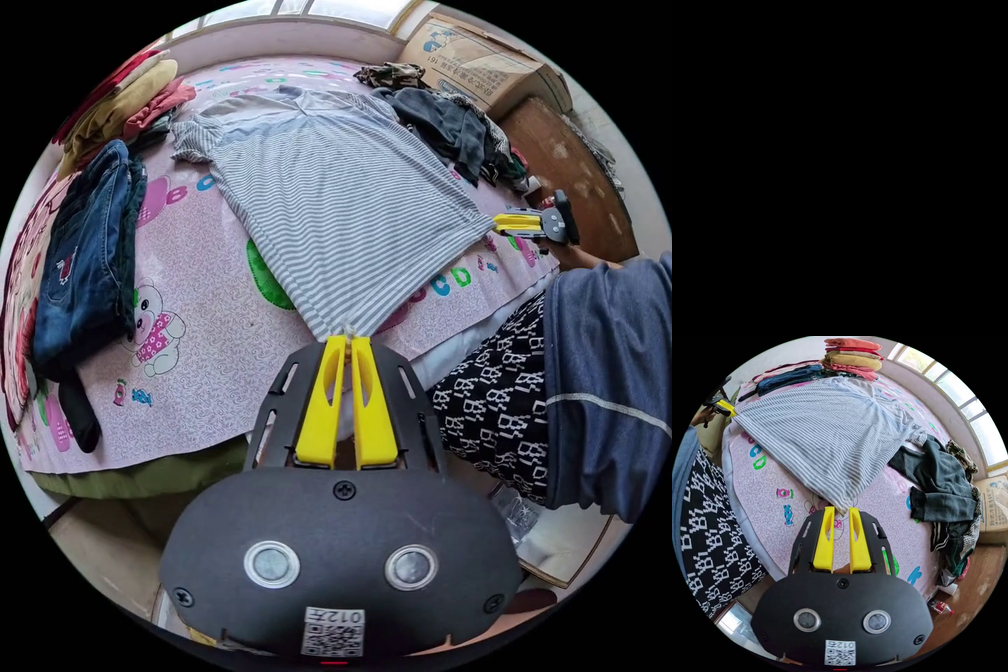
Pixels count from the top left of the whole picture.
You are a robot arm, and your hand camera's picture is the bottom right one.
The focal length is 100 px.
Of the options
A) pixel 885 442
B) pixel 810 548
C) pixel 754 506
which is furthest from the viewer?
pixel 885 442

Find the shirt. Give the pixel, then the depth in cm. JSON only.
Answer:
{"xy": [826, 430], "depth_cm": 22.9}

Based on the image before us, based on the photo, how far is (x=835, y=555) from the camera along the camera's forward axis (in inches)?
8.51

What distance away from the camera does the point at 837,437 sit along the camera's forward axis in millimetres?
233

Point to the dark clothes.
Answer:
[948, 493]

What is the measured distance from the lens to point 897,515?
0.267 metres

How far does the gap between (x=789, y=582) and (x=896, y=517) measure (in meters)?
0.297

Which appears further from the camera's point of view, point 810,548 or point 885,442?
point 885,442

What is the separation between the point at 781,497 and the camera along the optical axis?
0.202 metres

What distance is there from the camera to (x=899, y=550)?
261mm

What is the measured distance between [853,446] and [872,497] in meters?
0.148

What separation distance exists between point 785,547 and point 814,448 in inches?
9.57

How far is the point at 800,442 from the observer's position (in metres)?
0.210

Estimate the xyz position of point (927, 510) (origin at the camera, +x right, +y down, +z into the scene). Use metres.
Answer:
(0.318, 0.014, 0.281)

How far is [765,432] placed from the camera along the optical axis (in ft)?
0.640

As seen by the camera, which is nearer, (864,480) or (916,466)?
(864,480)

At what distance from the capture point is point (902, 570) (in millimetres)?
261

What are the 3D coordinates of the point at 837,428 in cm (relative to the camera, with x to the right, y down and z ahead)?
(-1.0, -22.9, 23.7)

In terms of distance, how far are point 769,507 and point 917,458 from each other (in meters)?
0.539
